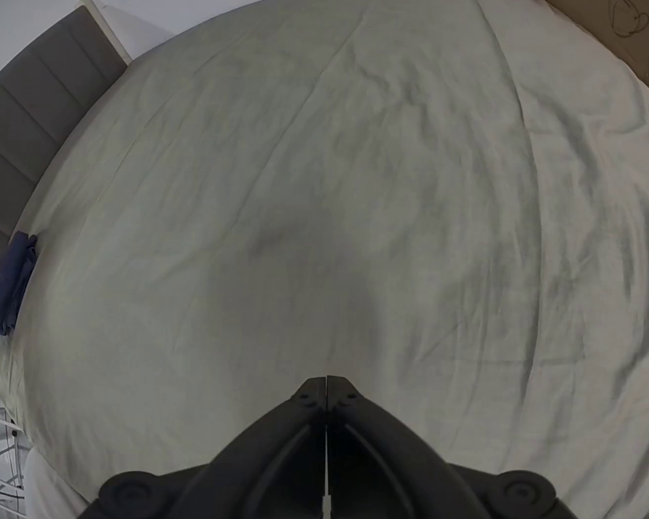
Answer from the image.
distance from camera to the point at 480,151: 0.194m.
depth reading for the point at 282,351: 0.163m.
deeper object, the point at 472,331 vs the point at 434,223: The point at 434,223.
